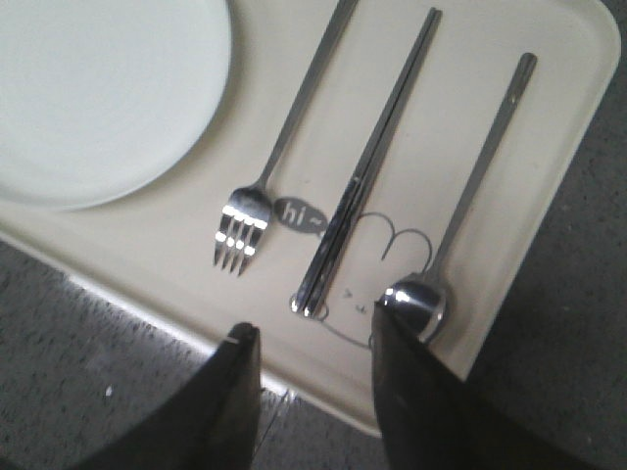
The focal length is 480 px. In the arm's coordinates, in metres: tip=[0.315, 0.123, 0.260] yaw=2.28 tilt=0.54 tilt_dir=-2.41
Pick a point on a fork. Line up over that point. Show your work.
Fork: pixel (247, 211)
Spot straight below the gripper: (326, 333)
Offset right in the image ≈ -0.040 m
Offset up in the image ≈ 0.065 m
Image right, in the arm's axes = (cos(yaw), sin(yaw)) = (cos(2.28), sin(2.28)) = (-0.651, 0.759)
Image up, in the arm's axes = (-sin(yaw), cos(yaw)) = (-0.759, -0.651)
Move = offset right · image right + offset up · image up = -0.040 · (-0.651, 0.759) + 0.065 · (-0.759, -0.651) = (-0.023, -0.073) m
New position = tip + move = (0.315, 0.123) + (-0.023, -0.073) = (0.292, 0.050) m
Length of the move = √((-0.023)² + (-0.073)²) = 0.077 m
Lined up before moving (within 0.02 m)? 0.077 ≥ 0.02, so no
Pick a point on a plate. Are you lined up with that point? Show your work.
Plate: pixel (112, 85)
Spot straight below the gripper: (326, 333)
Offset right in the image ≈ -0.118 m
Offset up in the image ≈ 0.141 m
Image right, in the arm's axes = (cos(yaw), sin(yaw)) = (cos(2.28), sin(2.28)) = (-0.651, 0.759)
Image up, in the arm's axes = (-sin(yaw), cos(yaw)) = (-0.759, -0.651)
Move = offset right · image right + offset up · image up = -0.118 · (-0.651, 0.759) + 0.141 · (-0.759, -0.651) = (-0.030, -0.181) m
New position = tip + move = (0.315, 0.123) + (-0.030, -0.181) = (0.285, -0.058) m
Length of the move = √((-0.030)² + (-0.181)²) = 0.183 m
Lined up (within 0.02 m)? 0.183 ≥ 0.02, so no
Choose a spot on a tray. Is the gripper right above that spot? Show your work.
Tray: pixel (142, 247)
Spot straight below the gripper: (326, 333)
Offset right in the image ≈ -0.100 m
Offset up in the image ≈ 0.049 m
Image right, in the arm's axes = (cos(yaw), sin(yaw)) = (cos(2.28), sin(2.28)) = (-0.651, 0.759)
Image up, in the arm's axes = (-sin(yaw), cos(yaw)) = (-0.759, -0.651)
Move = offset right · image right + offset up · image up = -0.100 · (-0.651, 0.759) + 0.049 · (-0.759, -0.651) = (0.028, -0.108) m
New position = tip + move = (0.315, 0.123) + (0.028, -0.108) = (0.343, 0.015) m
Length of the move = √(0.028² + (-0.108)²) = 0.112 m
Lined up (within 0.02 m)? 0.112 ≥ 0.02, so no
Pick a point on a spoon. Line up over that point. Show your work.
Spoon: pixel (418, 298)
Spot straight below the gripper: (326, 333)
Offset right in the image ≈ 0.048 m
Offset up in the image ≈ 0.017 m
Image right, in the arm's axes = (cos(yaw), sin(yaw)) = (cos(2.28), sin(2.28)) = (-0.651, 0.759)
Image up, in the arm's axes = (-sin(yaw), cos(yaw)) = (-0.759, -0.651)
Move = offset right · image right + offset up · image up = 0.048 · (-0.651, 0.759) + 0.017 · (-0.759, -0.651) = (-0.044, 0.025) m
New position = tip + move = (0.315, 0.123) + (-0.044, 0.025) = (0.271, 0.148) m
Length of the move = √((-0.044)² + 0.025²) = 0.051 m
Lined up before moving (within 0.02 m)? 0.051 ≥ 0.02, so no
